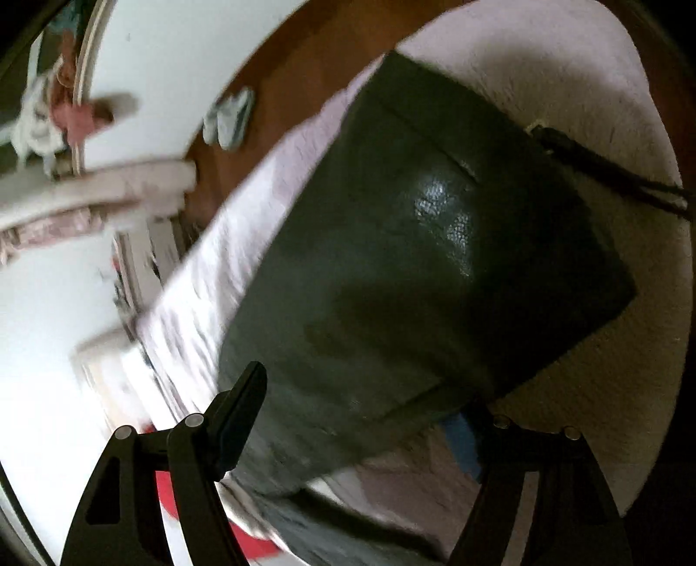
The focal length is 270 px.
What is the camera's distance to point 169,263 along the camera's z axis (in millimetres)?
1299

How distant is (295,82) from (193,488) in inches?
33.19

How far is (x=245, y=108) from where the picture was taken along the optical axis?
69.8 centimetres

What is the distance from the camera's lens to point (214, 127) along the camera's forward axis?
0.799 metres

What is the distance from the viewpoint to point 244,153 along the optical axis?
31.50 inches

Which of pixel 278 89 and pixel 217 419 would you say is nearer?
pixel 217 419

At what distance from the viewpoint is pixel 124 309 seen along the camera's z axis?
3.783 feet

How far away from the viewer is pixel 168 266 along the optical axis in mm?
1295

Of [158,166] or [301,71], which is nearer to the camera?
[301,71]

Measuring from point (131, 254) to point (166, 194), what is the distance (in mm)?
406

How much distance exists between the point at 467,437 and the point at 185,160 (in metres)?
1.483

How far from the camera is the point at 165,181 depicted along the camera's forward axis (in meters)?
0.972

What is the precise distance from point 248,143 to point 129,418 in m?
1.680

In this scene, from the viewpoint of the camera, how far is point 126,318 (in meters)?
1.158

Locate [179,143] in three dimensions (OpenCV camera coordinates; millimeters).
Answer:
(-780, -723, 935)

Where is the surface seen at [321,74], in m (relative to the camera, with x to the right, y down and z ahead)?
(-0.062, -0.572, 0.511)

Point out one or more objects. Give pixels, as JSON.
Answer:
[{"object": "sleeve cuff", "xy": [451, 411]}]

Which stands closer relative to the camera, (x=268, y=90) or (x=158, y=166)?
(x=268, y=90)
